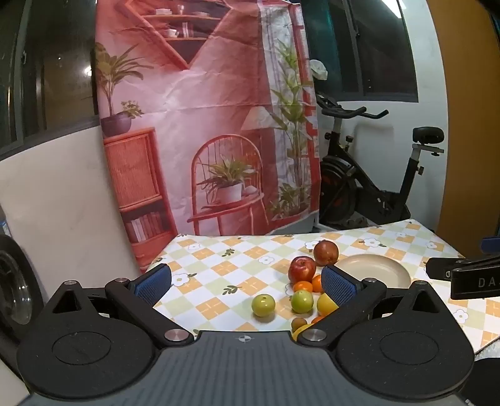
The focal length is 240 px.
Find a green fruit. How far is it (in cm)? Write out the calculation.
Location: (262, 303)
Endpoints: (251, 305), (275, 305)
Apparent span = 275 − 251 = 24 px
Real span ≈ 4.5 cm
Distance from the camera = focal length × real span ÷ apparent span = 240 × 4.5 ÷ 24 = 45.0 cm
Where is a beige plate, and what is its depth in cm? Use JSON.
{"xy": [362, 265], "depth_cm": 51.9}
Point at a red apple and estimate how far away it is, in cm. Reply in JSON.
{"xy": [302, 267], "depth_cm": 48.5}
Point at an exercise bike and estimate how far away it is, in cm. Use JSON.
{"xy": [347, 190], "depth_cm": 147.8}
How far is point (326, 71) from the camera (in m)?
1.621
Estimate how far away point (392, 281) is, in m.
0.442
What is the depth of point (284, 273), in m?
0.560
